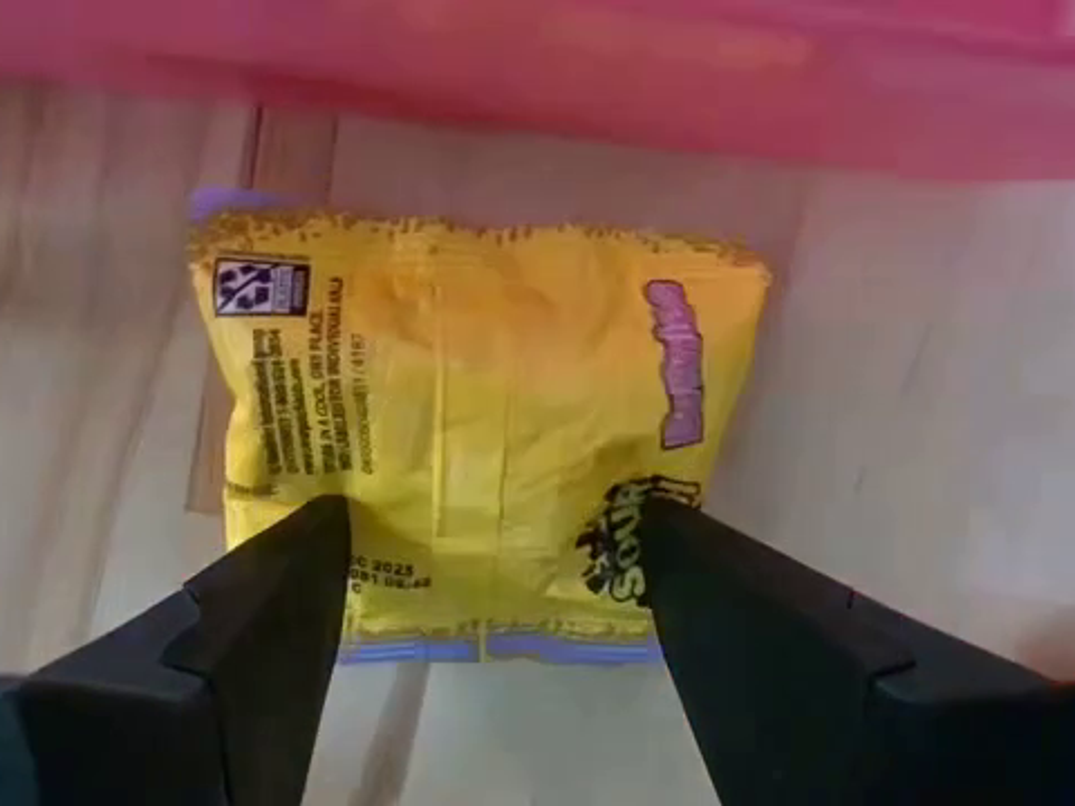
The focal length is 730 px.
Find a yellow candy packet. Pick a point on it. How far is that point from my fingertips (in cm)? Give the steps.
Where the fingertips would meet: at (504, 536), depth ~ 11.0 cm
Yellow candy packet: at (478, 437), depth ~ 9.8 cm
Forward = object depth - fingertip depth = 9.8 - 11.0 = -1.2 cm
Right of the fingertips ~ -0.5 cm
Down from the fingertips ~ -1.5 cm
Distance = sqrt(forward**2 + right**2 + down**2) = sqrt((-1.2)**2 + (-0.5)**2 + (-1.5)**2) = 2.0 cm
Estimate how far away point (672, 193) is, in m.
0.114
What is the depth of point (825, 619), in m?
0.069
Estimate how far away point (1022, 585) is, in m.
0.131
